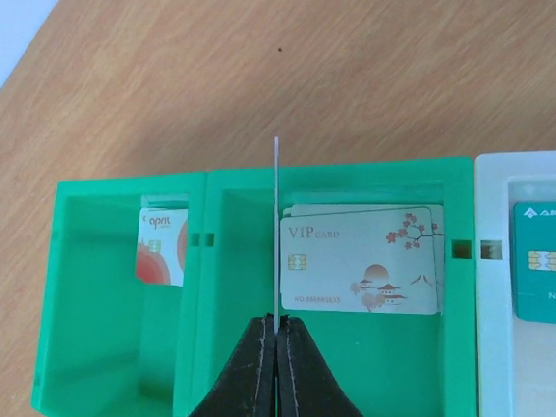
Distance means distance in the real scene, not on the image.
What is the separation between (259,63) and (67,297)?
0.206m

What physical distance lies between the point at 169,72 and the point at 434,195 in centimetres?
24.3

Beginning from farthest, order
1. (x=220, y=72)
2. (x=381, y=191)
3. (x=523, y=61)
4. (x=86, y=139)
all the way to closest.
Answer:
1. (x=86, y=139)
2. (x=220, y=72)
3. (x=523, y=61)
4. (x=381, y=191)

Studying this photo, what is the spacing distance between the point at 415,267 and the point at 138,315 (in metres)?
0.206

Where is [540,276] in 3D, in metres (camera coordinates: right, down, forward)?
(0.117, 0.030, 0.172)

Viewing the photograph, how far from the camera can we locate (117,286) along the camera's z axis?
27.6cm

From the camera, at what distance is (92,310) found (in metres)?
0.258

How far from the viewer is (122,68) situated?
1.140ft

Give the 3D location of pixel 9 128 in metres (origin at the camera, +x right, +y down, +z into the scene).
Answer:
(-0.299, -0.089, 0.419)

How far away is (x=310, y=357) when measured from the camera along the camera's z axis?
0.071 m

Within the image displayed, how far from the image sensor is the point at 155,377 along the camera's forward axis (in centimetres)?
28.6

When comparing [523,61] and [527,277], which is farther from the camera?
[523,61]

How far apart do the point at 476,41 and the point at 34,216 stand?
15.93 inches

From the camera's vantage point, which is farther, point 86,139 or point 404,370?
point 86,139

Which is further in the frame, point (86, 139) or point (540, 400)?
point (86, 139)

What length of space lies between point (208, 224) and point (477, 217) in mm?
117

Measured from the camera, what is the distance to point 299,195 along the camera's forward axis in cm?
19.8

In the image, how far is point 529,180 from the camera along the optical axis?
0.134m

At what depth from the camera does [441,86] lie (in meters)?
0.223

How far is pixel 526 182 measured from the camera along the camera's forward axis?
0.136 metres

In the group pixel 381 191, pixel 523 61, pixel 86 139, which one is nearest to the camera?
pixel 381 191

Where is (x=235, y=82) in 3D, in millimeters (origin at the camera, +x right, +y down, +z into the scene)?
(-32, -95, 288)

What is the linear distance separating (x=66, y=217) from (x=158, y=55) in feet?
0.547
